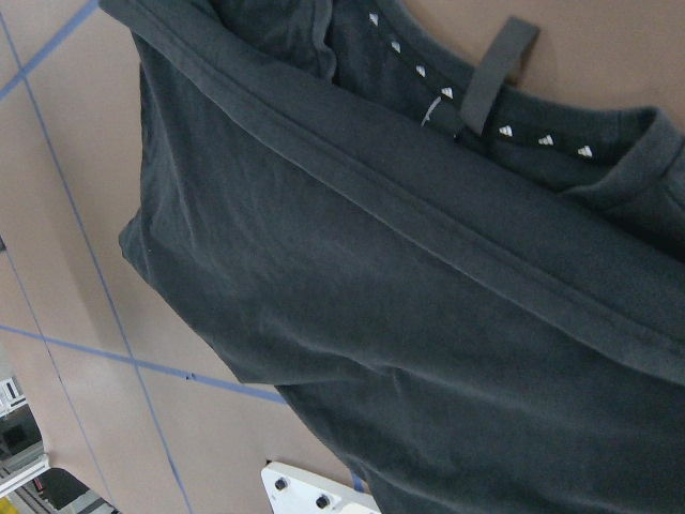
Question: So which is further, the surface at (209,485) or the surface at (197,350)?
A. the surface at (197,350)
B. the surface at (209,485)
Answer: B

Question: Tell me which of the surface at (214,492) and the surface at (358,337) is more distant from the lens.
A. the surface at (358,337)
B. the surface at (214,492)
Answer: B

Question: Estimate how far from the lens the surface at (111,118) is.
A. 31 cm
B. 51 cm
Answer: B

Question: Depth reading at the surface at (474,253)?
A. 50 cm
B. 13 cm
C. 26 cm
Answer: C

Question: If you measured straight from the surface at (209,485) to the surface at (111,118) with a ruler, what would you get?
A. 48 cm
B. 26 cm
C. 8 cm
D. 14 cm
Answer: A

